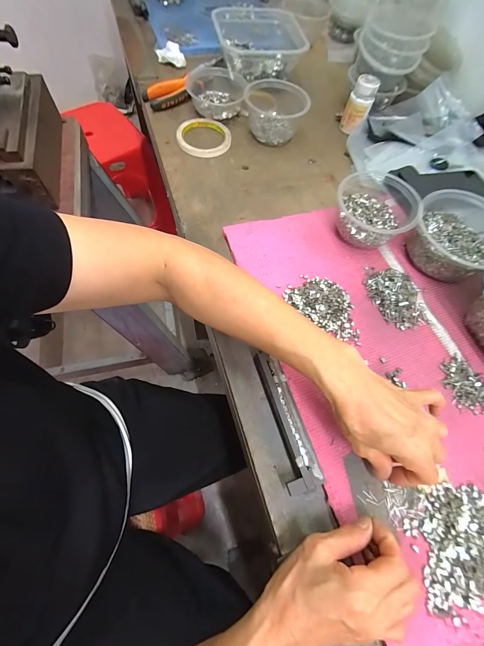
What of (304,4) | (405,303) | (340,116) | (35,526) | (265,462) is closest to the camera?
(35,526)

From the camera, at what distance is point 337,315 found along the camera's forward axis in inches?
14.72

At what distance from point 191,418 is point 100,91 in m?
1.58

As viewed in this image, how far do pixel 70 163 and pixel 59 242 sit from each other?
0.44 metres

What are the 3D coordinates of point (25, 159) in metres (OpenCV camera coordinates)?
(-0.314, -0.237, 0.409)

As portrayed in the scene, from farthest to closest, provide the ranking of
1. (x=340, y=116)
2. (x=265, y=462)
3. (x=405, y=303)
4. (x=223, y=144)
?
(x=340, y=116) → (x=223, y=144) → (x=405, y=303) → (x=265, y=462)

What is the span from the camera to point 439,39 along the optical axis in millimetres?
473

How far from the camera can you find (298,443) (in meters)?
0.29

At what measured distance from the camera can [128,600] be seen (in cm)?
40.3

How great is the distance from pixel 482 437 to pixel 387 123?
0.57 metres

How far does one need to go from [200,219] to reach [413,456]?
406 mm

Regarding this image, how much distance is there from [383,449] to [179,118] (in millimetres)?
624

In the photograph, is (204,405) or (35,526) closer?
(35,526)

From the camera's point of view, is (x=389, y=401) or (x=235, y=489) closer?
(x=389, y=401)

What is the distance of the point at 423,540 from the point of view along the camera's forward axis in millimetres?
279

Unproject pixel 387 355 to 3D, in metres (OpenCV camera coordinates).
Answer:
(0.188, 0.041, 0.363)

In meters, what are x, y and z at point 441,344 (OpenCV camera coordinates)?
(0.266, 0.029, 0.376)

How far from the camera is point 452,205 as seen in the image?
1.484ft

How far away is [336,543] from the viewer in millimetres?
246

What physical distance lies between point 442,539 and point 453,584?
1.35 inches

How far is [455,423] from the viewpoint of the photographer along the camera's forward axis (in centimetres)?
33.3

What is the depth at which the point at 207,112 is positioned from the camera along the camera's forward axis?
20.79 inches

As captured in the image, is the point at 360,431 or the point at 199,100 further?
the point at 199,100
